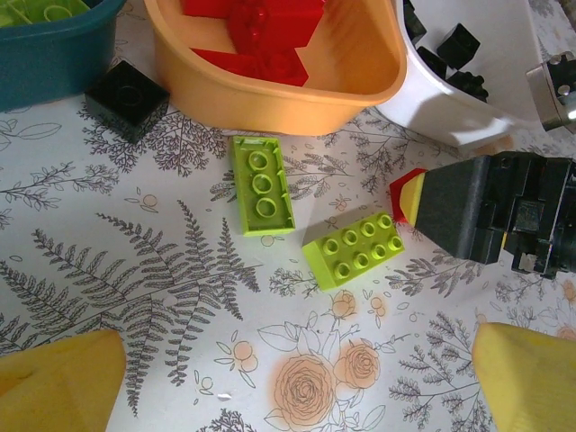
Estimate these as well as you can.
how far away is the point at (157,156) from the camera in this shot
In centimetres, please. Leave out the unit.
21.1

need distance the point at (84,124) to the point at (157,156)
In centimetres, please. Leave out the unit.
4.3

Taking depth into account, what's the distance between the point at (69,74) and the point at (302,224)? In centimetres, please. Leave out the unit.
15.5

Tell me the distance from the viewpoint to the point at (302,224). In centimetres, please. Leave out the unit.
23.6

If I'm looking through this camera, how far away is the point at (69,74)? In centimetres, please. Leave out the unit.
17.5

